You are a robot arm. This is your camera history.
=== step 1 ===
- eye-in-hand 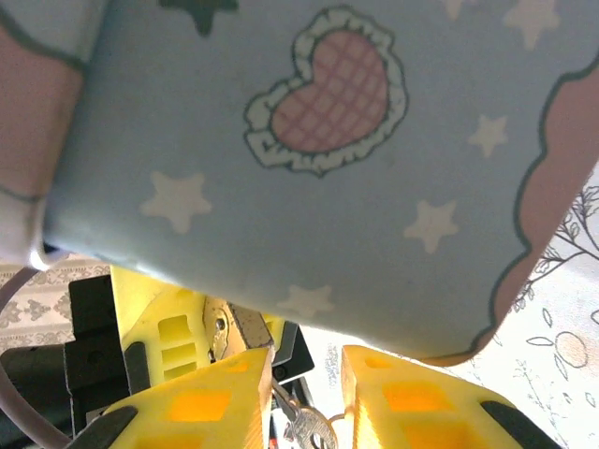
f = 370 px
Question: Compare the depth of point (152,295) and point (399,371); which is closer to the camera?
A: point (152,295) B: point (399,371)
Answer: B: point (399,371)

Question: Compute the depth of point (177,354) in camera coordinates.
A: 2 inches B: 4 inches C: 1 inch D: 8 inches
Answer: B: 4 inches

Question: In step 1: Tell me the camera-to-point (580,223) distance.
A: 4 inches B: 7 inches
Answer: A: 4 inches

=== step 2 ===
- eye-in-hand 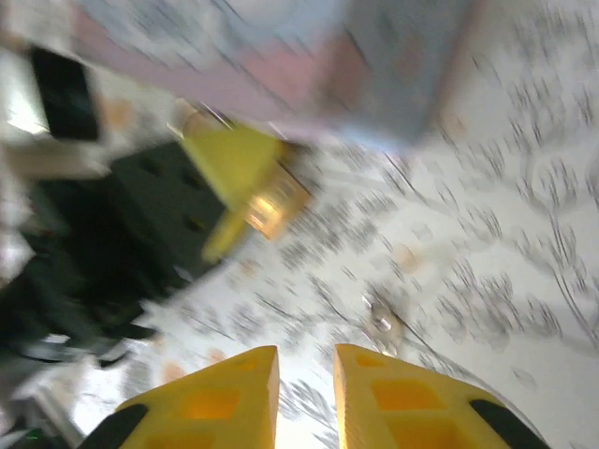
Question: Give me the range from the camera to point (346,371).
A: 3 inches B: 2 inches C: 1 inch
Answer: A: 3 inches

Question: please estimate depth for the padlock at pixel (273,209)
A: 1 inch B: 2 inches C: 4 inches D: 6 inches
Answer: D: 6 inches

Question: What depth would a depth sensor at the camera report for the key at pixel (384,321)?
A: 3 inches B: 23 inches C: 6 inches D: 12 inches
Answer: C: 6 inches

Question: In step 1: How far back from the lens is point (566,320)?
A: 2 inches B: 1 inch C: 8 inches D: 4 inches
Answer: D: 4 inches

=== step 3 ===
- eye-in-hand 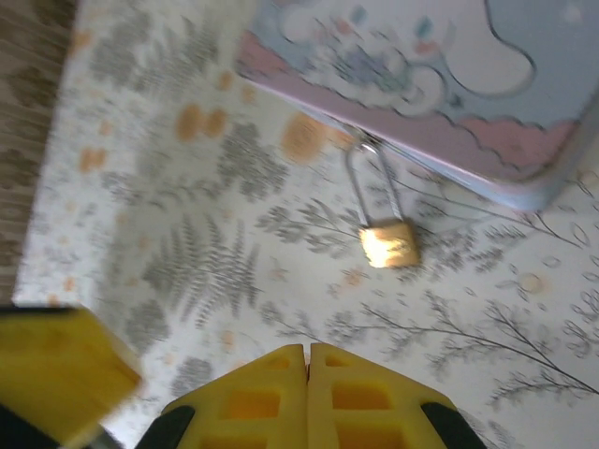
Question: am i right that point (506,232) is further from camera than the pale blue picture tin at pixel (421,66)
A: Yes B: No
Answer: A: Yes

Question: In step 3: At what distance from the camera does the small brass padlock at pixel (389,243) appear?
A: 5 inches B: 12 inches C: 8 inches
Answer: C: 8 inches

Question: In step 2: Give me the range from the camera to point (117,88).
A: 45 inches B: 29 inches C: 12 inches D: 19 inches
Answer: C: 12 inches

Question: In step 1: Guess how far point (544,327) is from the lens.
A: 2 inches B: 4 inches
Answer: B: 4 inches

